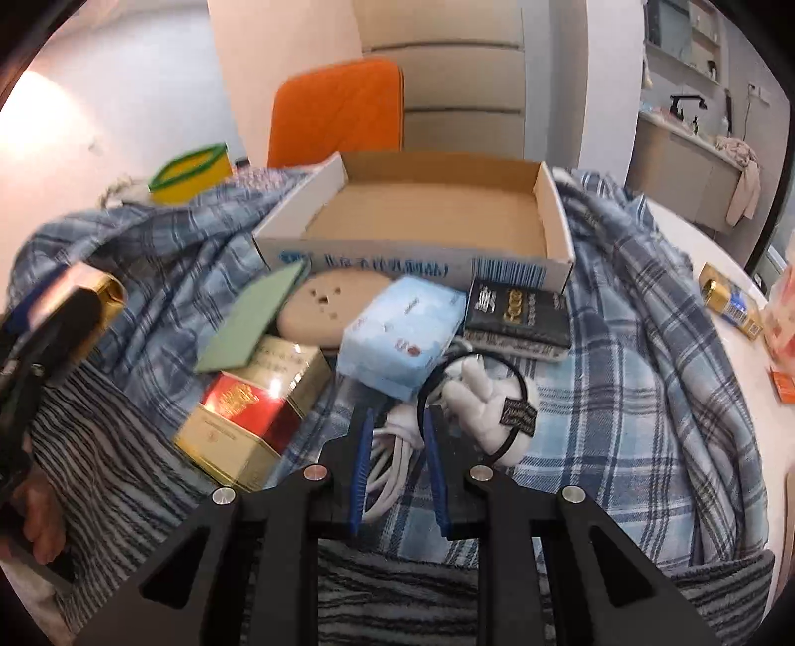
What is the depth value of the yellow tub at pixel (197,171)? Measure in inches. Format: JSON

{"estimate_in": 12.9}

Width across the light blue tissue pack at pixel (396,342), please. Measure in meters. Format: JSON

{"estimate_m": 0.045}

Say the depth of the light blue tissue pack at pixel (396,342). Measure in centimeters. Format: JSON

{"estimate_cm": 14.0}

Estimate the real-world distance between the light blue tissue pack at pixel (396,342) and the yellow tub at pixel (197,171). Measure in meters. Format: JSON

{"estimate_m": 0.425}

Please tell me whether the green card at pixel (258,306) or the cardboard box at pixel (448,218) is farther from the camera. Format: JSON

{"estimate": "cardboard box"}

